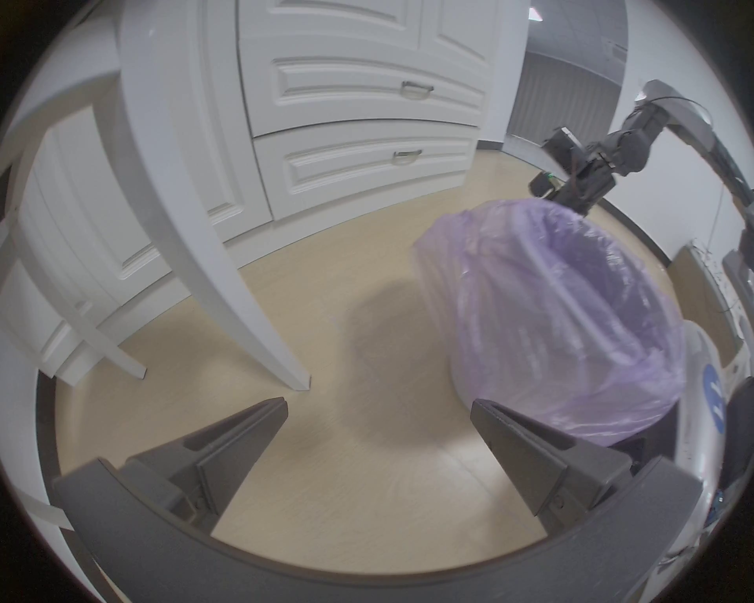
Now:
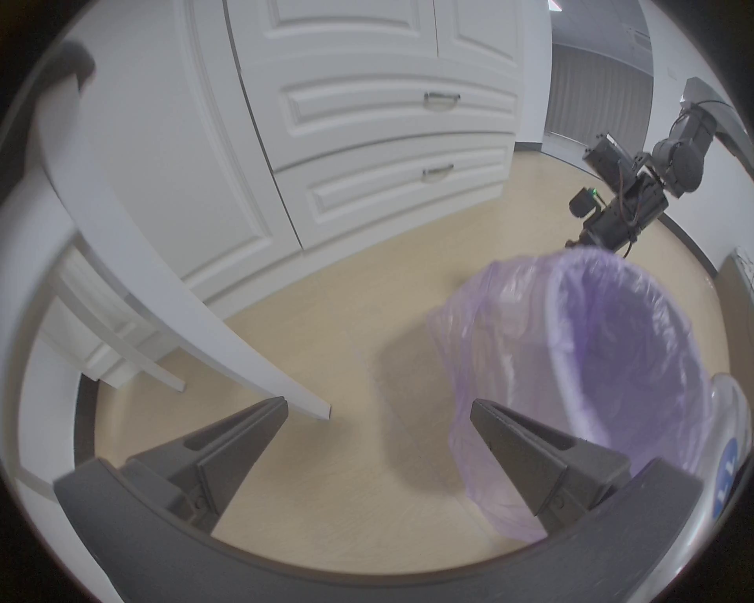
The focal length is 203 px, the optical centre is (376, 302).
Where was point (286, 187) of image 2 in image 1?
[264, 155]
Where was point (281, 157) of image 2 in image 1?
[263, 125]
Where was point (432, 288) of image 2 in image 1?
[402, 260]
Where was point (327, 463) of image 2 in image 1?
[310, 432]
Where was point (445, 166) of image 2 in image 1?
[415, 150]
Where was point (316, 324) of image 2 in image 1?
[288, 294]
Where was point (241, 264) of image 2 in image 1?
[210, 233]
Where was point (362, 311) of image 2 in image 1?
[334, 281]
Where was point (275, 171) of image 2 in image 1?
[255, 137]
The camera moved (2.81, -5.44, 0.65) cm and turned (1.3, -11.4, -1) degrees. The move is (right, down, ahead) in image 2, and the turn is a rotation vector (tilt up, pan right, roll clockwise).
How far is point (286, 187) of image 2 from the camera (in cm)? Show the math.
Same point in image 1: (264, 155)
Lens distortion: too large to triangulate
Estimated depth ≈ 33.4 cm
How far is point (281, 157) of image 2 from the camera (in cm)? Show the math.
Same point in image 1: (263, 125)
Lens distortion: too large to triangulate
Estimated depth ≈ 29.1 cm
